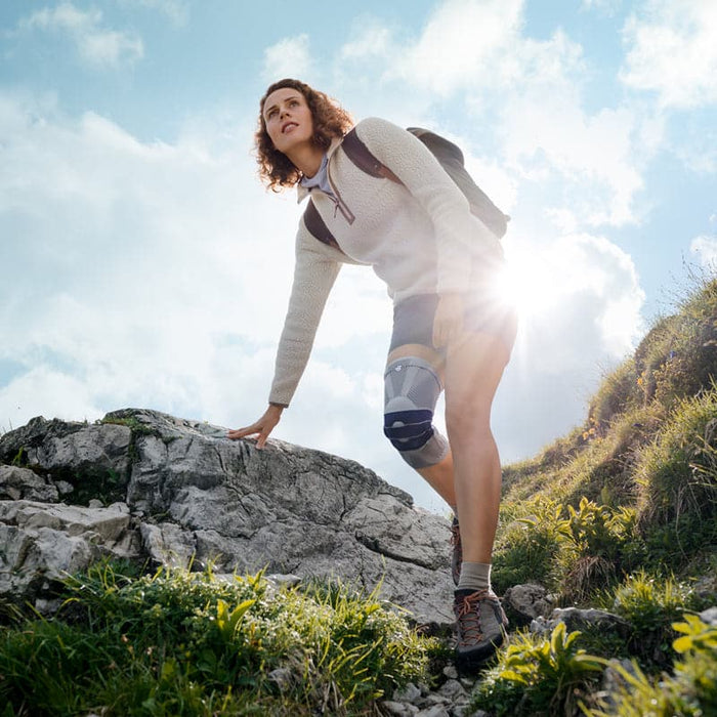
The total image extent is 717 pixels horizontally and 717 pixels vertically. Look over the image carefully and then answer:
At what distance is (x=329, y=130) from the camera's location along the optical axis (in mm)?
4539

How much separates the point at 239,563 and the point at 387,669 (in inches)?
51.8

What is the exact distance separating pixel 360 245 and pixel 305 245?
0.83m

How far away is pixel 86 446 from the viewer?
436 centimetres

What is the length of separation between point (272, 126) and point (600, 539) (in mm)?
3733

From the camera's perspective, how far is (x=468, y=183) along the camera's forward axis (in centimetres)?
420

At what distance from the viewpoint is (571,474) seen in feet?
22.5

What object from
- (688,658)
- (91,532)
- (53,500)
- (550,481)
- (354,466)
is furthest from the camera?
(550,481)

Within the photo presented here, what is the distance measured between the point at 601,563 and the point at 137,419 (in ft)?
11.3

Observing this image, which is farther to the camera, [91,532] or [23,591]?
[91,532]

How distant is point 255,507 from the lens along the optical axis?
4.37 meters

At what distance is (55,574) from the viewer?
2955mm

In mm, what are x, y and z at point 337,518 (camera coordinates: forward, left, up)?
(4703, 162, -1237)

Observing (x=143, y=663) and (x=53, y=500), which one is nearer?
(x=143, y=663)

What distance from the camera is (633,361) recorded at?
867cm

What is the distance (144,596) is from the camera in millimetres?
2637

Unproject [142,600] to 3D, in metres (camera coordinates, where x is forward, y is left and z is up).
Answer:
(2.61, 0.92, -1.04)

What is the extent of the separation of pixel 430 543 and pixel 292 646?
8.31 feet

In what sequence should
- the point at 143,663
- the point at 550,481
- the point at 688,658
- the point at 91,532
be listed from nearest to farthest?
the point at 688,658 → the point at 143,663 → the point at 91,532 → the point at 550,481

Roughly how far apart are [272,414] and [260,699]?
106 inches

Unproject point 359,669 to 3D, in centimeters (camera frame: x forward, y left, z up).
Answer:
(275, 0, -140)

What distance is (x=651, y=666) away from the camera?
7.84 feet

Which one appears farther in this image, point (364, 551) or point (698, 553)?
point (364, 551)
